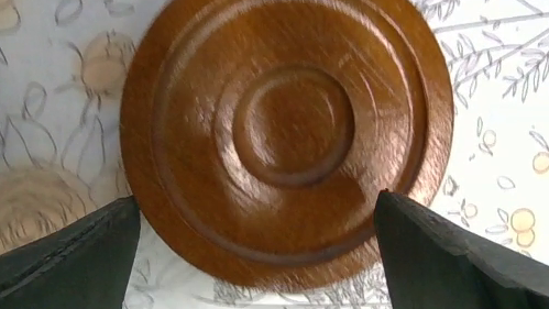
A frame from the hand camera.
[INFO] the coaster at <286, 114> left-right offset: Right: 0.009 m
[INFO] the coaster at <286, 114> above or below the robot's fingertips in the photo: Above
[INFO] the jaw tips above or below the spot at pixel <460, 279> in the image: Above
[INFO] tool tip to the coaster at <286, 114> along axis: 0.024 m
